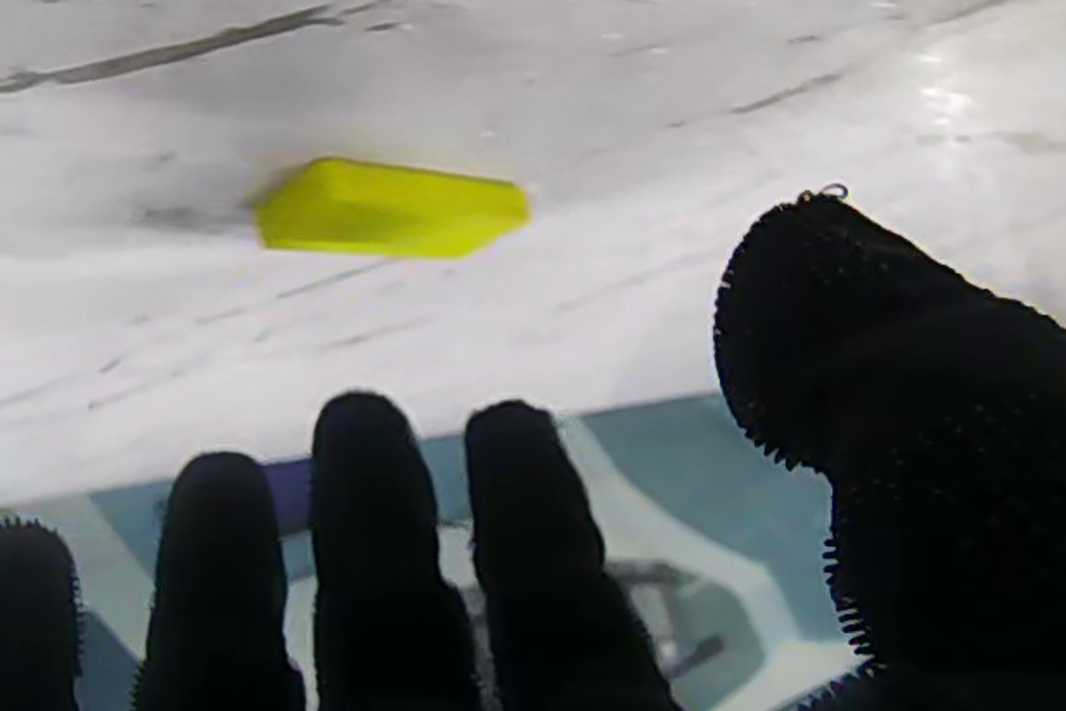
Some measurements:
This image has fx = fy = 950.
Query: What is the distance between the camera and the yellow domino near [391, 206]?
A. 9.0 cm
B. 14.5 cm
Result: B
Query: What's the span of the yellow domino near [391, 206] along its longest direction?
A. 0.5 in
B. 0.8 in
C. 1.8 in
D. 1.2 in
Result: C
